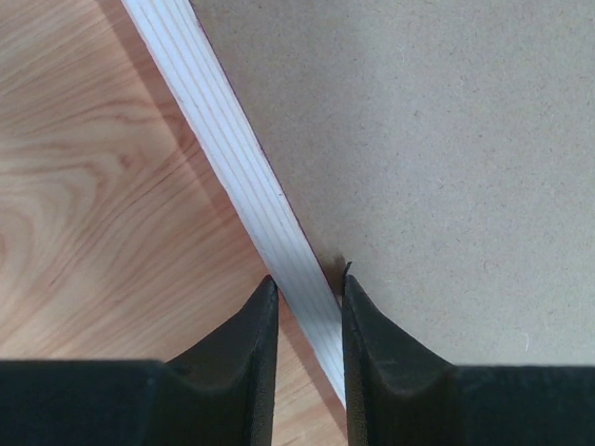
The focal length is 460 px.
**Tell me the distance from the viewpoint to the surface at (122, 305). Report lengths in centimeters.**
15.1 centimeters.

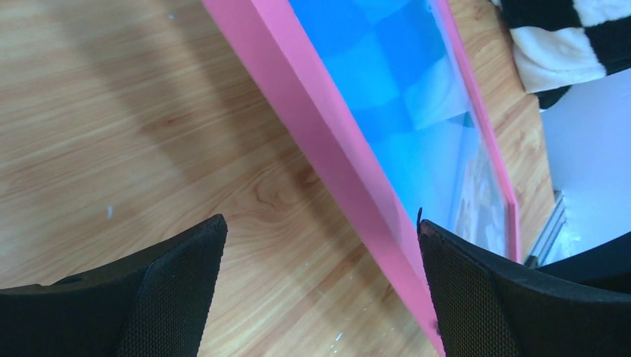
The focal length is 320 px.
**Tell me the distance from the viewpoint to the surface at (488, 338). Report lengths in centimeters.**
8.4 centimeters.

